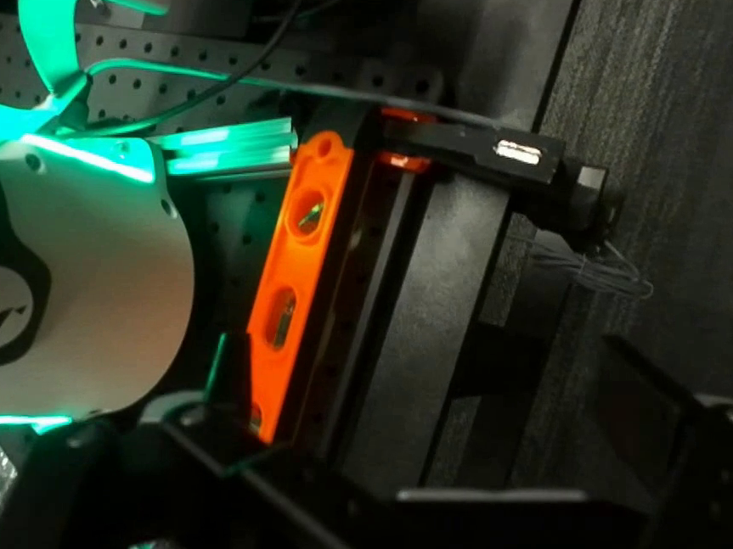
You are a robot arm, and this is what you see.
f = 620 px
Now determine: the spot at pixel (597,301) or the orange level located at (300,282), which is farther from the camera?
The spot at pixel (597,301) is more distant.
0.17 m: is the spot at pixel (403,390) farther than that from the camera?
Yes.
